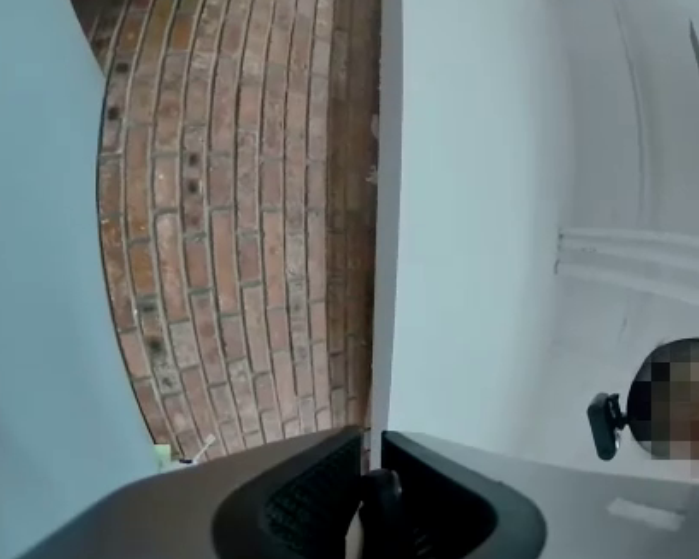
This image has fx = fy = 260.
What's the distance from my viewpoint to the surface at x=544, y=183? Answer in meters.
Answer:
1.070 m, roughly.
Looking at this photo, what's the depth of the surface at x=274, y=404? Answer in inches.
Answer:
Roughly 27.1 in.
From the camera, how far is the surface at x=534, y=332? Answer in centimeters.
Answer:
Depth: 127.8 cm.
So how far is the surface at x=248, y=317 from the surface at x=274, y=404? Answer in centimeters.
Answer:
I get 27.7 cm.
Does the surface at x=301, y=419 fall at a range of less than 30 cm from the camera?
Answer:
No
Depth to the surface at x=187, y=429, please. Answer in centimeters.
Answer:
The surface at x=187, y=429 sits about 56.2 cm away.
